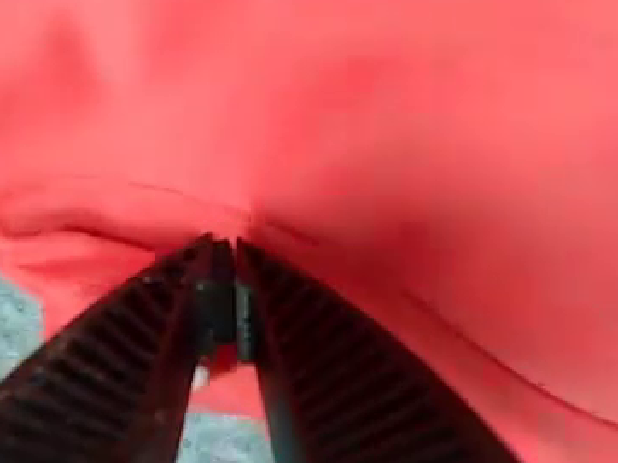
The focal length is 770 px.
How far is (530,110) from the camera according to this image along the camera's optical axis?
0.388 ft

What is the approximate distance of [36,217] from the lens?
142 millimetres

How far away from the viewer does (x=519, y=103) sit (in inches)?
4.65

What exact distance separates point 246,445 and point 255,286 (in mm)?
94

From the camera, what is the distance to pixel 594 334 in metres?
0.145

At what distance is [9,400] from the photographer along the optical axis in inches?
3.77

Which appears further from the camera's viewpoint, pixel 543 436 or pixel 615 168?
pixel 543 436

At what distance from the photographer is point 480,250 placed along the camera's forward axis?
13.6 centimetres

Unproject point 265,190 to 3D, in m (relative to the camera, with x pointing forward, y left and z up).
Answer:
(0.134, 0.008, 0.007)

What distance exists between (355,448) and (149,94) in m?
0.065

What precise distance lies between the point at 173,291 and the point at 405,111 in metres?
0.046

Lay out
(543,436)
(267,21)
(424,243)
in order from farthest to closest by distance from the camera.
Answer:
(543,436)
(424,243)
(267,21)

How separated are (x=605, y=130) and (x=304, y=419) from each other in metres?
0.063

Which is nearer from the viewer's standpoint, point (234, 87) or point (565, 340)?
point (234, 87)

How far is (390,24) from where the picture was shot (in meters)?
0.113

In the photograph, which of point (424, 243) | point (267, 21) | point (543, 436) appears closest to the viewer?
point (267, 21)

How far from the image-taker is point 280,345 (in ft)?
0.359

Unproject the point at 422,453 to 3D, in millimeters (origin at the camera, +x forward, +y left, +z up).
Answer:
(91, -13, -25)

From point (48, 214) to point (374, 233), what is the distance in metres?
0.060

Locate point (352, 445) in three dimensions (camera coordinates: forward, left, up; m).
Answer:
(0.092, -0.005, -0.024)

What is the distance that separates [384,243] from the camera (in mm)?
138

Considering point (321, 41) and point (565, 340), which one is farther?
point (565, 340)

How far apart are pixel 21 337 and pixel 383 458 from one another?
0.121 metres
